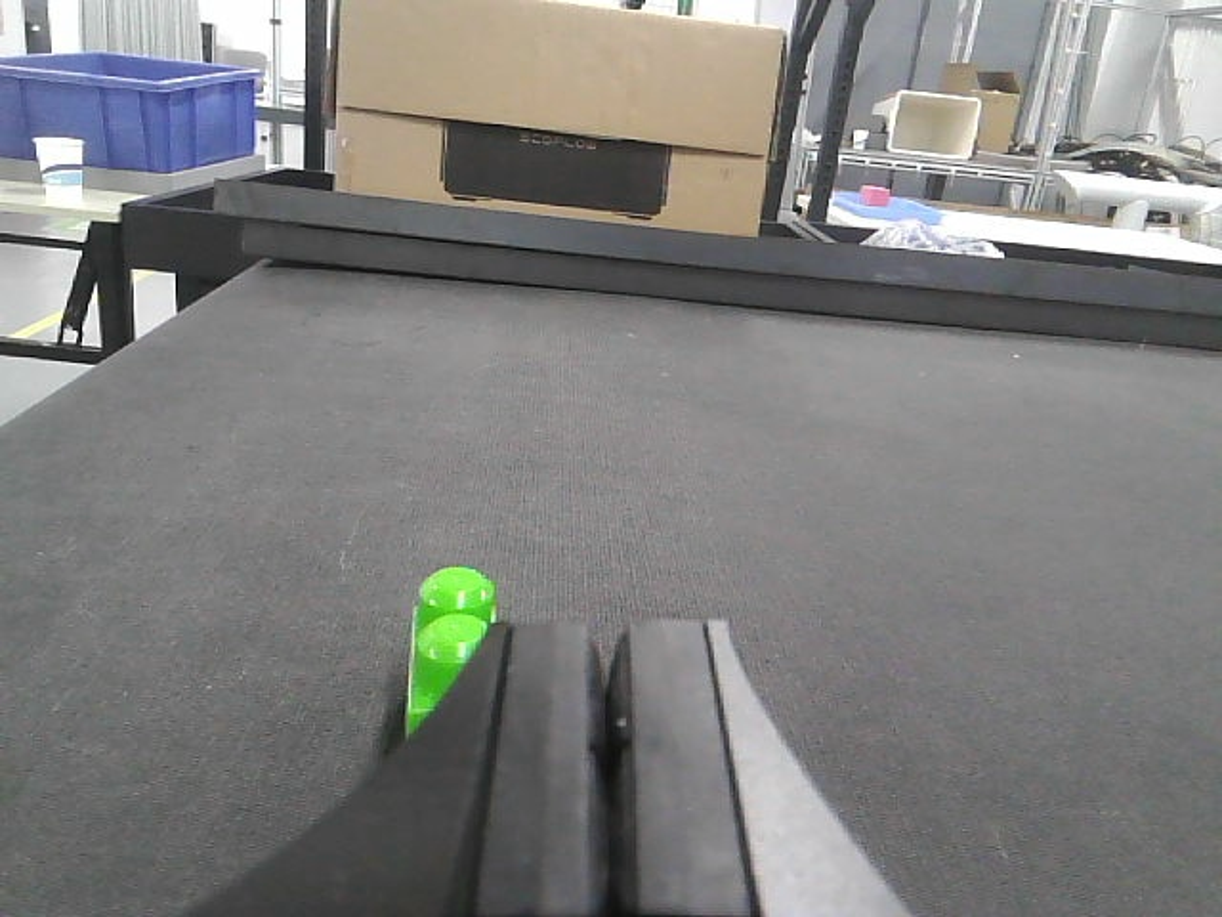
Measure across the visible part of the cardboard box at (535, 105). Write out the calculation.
Physical span ≈ 45.1 cm
Edges: (339, 83), (770, 133)
Span in pixels = √((770 − 339)² + (133 − 83)²) = 434 px
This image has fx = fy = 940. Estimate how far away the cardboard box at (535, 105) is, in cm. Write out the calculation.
Distance = focal length × physical span / span in pixels = 940 × 45.1 / 434 = 97.7 cm
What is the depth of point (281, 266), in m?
1.008
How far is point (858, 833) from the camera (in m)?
0.318
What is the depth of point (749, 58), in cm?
98.1
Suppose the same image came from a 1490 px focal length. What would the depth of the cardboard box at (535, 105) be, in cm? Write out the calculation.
Distance = focal length × physical span / span in pixels = 1490 × 45.1 / 434 = 154.8 cm
